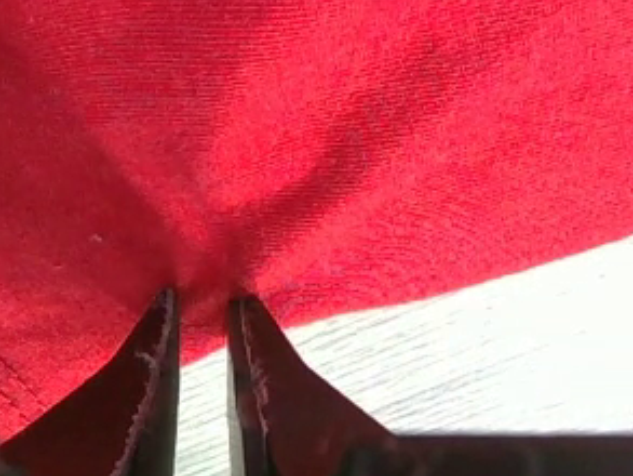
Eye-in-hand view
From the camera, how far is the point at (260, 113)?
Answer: The camera is 117 mm from the point at (260, 113).
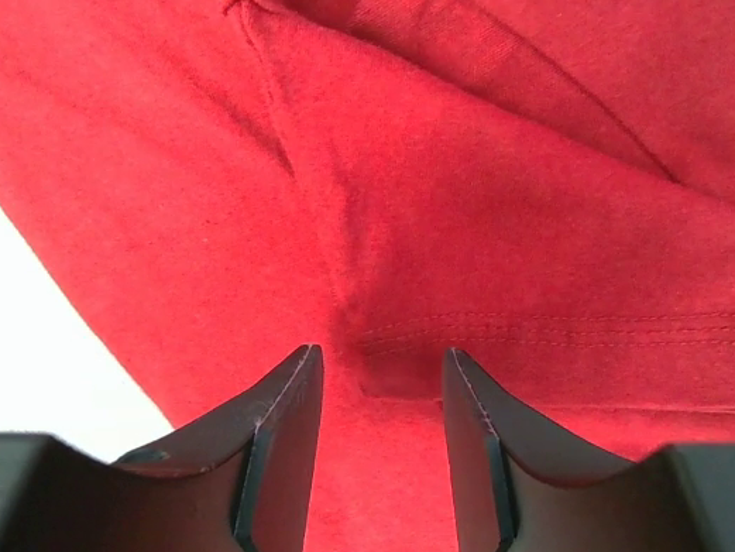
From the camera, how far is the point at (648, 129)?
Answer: The camera is 140 mm from the point at (648, 129).
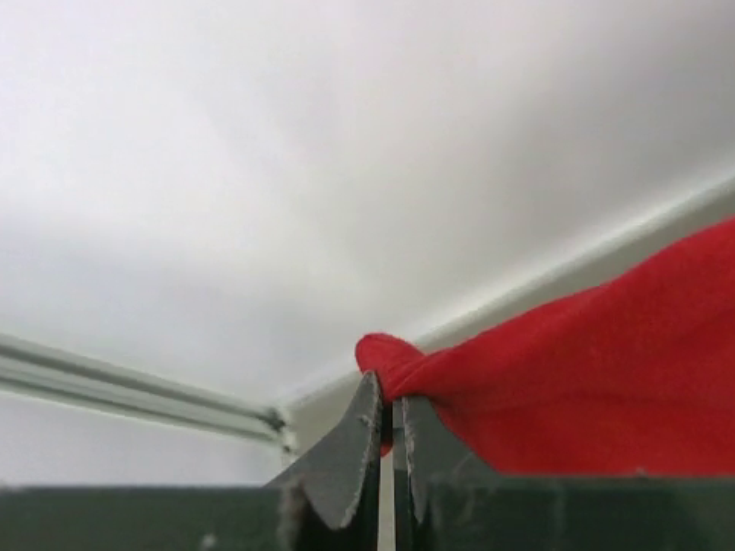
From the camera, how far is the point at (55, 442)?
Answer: The camera is 457 mm from the point at (55, 442).
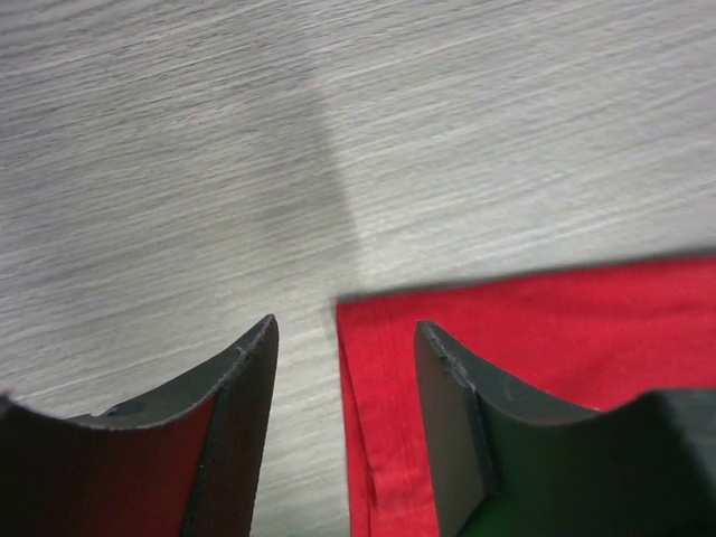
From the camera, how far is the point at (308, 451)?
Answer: The camera is 242 mm from the point at (308, 451).
